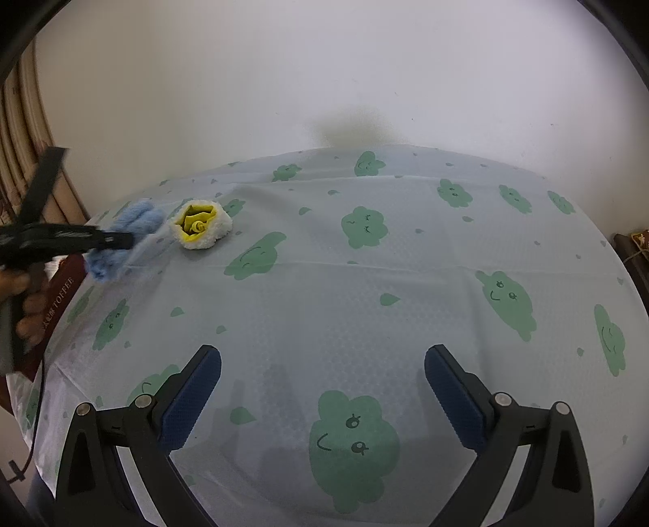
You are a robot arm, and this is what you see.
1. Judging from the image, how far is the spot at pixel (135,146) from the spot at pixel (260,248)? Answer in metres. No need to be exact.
0.55 m
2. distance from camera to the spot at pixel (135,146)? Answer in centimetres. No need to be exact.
43 cm
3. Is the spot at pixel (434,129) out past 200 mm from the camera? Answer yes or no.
yes
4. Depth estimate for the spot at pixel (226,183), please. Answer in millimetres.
378 mm
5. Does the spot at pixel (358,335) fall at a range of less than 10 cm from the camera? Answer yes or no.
no
